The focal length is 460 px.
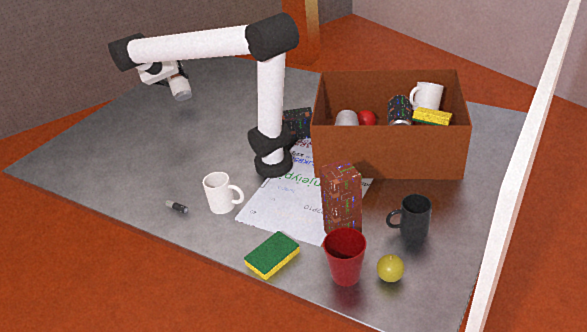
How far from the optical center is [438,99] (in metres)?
1.299

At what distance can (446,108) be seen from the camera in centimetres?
142.1

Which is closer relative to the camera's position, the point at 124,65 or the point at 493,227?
the point at 493,227

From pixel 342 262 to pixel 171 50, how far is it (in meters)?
0.685

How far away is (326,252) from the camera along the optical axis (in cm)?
93.4

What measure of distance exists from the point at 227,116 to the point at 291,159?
1.250ft

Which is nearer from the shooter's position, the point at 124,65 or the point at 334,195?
the point at 334,195

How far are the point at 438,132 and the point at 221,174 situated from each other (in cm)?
56.0

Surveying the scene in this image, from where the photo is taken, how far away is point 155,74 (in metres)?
1.463

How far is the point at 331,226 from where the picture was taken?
1.049 meters

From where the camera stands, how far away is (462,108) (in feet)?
4.011

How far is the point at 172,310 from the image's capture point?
2049 mm

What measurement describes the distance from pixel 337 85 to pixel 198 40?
473 millimetres

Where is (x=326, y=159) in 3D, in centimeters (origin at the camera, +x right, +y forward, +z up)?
(8.9, 123.9, 1.7)

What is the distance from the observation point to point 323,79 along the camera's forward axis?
1.423 m

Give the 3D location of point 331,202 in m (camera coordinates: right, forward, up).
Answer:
(0.082, 0.991, -0.079)

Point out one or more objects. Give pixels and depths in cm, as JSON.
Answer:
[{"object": "mug", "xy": [426, 95], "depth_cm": 129.1}, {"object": "cup", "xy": [345, 248], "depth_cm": 100.9}, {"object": "can", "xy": [399, 111], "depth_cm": 124.5}]

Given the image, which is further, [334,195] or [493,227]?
[334,195]
